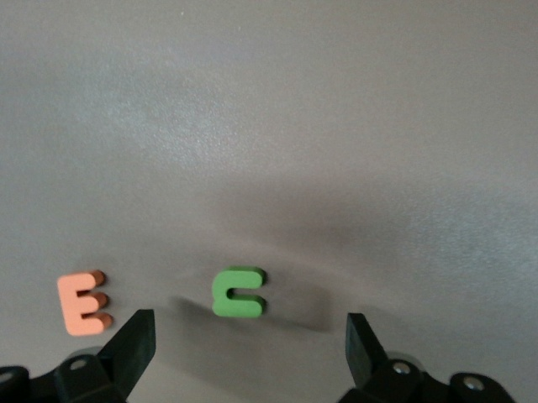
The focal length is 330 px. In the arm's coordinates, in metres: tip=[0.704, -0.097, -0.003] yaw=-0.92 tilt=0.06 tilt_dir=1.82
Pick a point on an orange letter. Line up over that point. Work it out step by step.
Orange letter: pixel (79, 302)
Going straight down, the gripper lands at: (251, 328)
Error right in the picture ≈ -0.086 m
Error up in the picture ≈ 0.016 m
Picture right, in the arm's axes = (cos(yaw), sin(yaw)) = (cos(-0.92), sin(-0.92)) = (0.606, -0.796)
Picture up, in the arm's axes = (-sin(yaw), cos(yaw)) = (0.796, 0.606)
Move = error right × picture right + error up × picture up = -0.086 × (0.606, -0.796) + 0.016 × (0.796, 0.606) = (-0.039, 0.078) m
Target = tip + move = (0.704, -0.097) + (-0.039, 0.078) = (0.665, -0.019) m
Distance to move = √((-0.039)² + 0.078²) = 0.087 m
Lined up before moving (within 0.02 m)? 0.087 ≥ 0.02, so no
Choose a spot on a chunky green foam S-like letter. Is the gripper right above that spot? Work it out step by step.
Chunky green foam S-like letter: pixel (229, 304)
Going straight down, the gripper lands at: (251, 328)
Error right in the picture ≈ -0.010 m
Error up in the picture ≈ 0.015 m
Picture right, in the arm's axes = (cos(yaw), sin(yaw)) = (cos(-0.92), sin(-0.92)) = (0.606, -0.796)
Picture up, in the arm's axes = (-sin(yaw), cos(yaw)) = (0.796, 0.606)
Move = error right × picture right + error up × picture up = -0.010 × (0.606, -0.796) + 0.015 × (0.796, 0.606) = (0.006, 0.017) m
Target = tip + move = (0.704, -0.097) + (0.006, 0.017) = (0.710, -0.080) m
Distance to move = √(0.006² + 0.017²) = 0.018 m
Lined up (within 0.02 m)? 0.018 < 0.02, so yes
